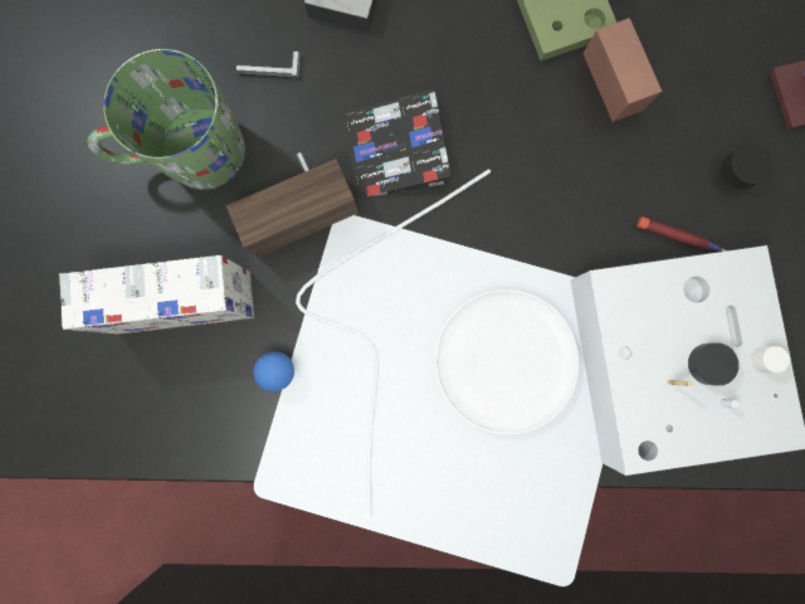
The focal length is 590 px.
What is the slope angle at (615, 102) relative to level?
Approx. 90°.
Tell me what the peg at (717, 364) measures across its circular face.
Approx. 4 centimetres.
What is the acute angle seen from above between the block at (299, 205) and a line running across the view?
Approx. 24°.
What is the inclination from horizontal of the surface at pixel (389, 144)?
Approx. 14°.
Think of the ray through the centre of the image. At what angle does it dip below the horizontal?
Approx. 84°.
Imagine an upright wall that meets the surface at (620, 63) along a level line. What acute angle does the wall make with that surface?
Approx. 89°.
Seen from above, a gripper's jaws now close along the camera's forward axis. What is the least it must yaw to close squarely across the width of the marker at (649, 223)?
Approx. 20°.
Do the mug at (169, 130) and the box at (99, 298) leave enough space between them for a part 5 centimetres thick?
Yes.
